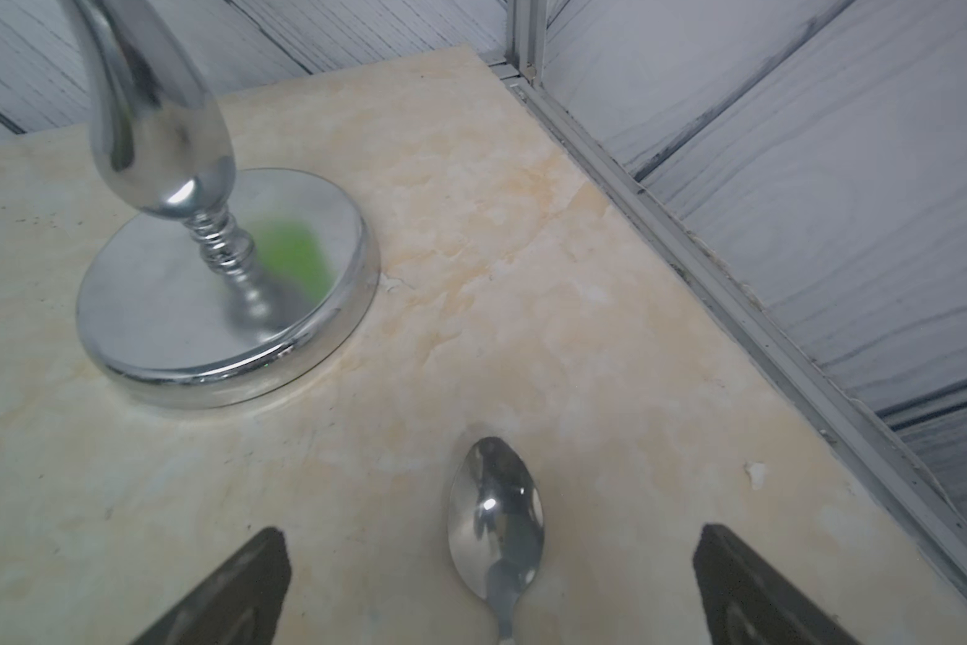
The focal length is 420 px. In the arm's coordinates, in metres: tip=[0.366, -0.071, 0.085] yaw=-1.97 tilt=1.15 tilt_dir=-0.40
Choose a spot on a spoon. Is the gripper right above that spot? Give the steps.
Spoon: at (495, 519)
Where the gripper would land: (496, 573)
Error right in the picture ≈ 0.000 m
Error up in the picture ≈ 0.015 m
Picture right, in the arm's axes = (cos(yaw), sin(yaw)) = (cos(-1.97), sin(-1.97)) = (-0.389, -0.921)
Picture up, in the arm's axes = (-sin(yaw), cos(yaw)) = (0.921, -0.389)
Move = error right * picture right + error up * picture up = 0.000 * (-0.389, -0.921) + 0.015 * (0.921, -0.389) = (0.014, -0.006) m
New position = tip + move = (0.366, -0.071) + (0.014, -0.006) = (0.380, -0.077) m
Length of the move = sqrt(0.014^2 + (-0.006)^2) = 0.015 m
Lined up (within 0.02 m)? 0.015 < 0.02, so yes
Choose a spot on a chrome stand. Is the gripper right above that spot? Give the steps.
Chrome stand: at (214, 314)
Where the gripper would land: (496, 573)
Error right in the picture ≈ -0.132 m
Error up in the picture ≈ 0.093 m
Picture right, in the arm's axes = (cos(yaw), sin(yaw)) = (cos(-1.97), sin(-1.97)) = (-0.389, -0.921)
Picture up, in the arm's axes = (-sin(yaw), cos(yaw)) = (0.921, -0.389)
Move = error right * picture right + error up * picture up = -0.132 * (-0.389, -0.921) + 0.093 * (0.921, -0.389) = (0.137, 0.085) m
New position = tip + move = (0.366, -0.071) + (0.137, 0.085) = (0.503, 0.014) m
Length of the move = sqrt(0.137^2 + 0.085^2) = 0.161 m
Lined up (within 0.02 m)? 0.161 >= 0.02, so no
